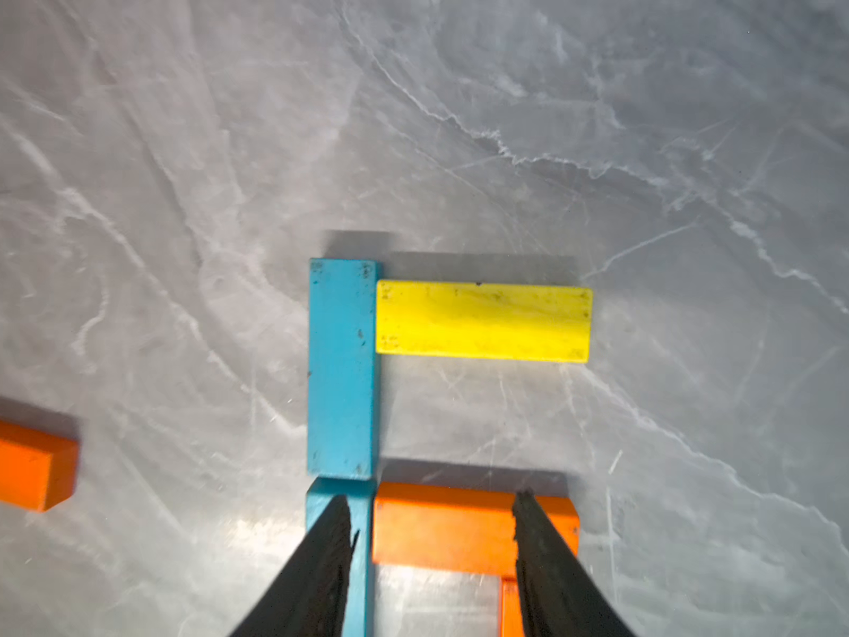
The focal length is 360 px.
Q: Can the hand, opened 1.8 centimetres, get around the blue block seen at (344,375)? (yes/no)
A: no
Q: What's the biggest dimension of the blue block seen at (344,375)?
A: 8.9 centimetres
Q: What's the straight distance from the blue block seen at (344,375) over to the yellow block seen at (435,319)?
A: 4.6 centimetres
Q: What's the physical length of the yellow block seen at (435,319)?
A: 9.0 centimetres
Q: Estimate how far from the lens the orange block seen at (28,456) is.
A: 17.0 centimetres
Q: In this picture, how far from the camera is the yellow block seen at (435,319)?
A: 15.1 centimetres
